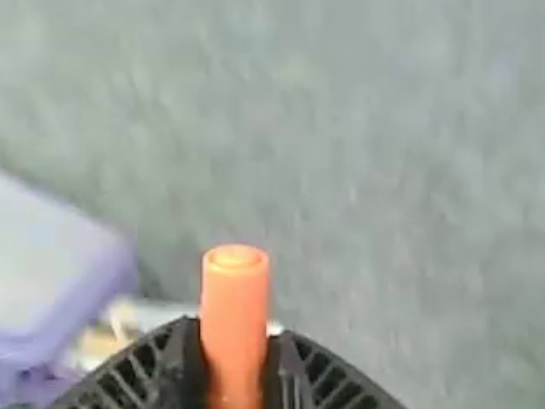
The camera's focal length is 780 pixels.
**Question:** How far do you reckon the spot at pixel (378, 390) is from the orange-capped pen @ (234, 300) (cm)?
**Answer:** around 2.7 centimetres

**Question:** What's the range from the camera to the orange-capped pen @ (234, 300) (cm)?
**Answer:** around 12.4 centimetres

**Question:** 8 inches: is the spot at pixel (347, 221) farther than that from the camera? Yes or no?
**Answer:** yes

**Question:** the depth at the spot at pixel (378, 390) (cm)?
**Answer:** around 11.2 centimetres

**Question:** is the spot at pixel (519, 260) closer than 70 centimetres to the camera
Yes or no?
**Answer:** yes

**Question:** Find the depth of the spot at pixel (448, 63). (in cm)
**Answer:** around 43.0 centimetres

